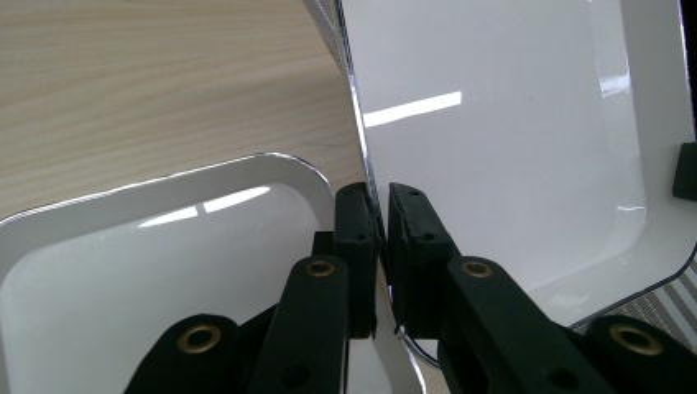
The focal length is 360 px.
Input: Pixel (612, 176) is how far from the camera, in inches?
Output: 6.5 in
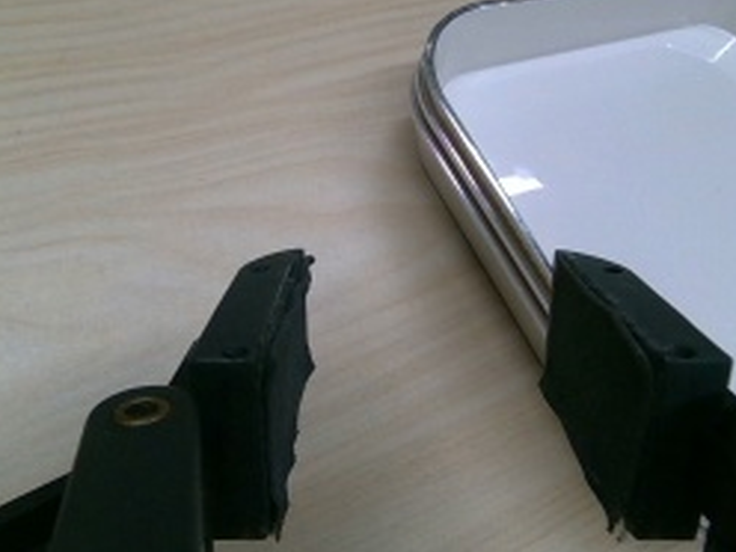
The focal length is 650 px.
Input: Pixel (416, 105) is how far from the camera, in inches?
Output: 6.7 in
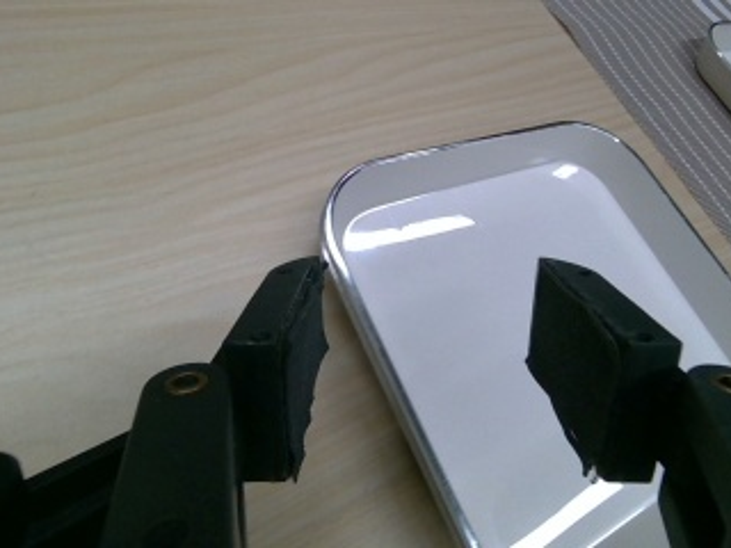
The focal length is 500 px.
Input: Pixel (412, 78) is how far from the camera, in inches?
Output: 9.5 in
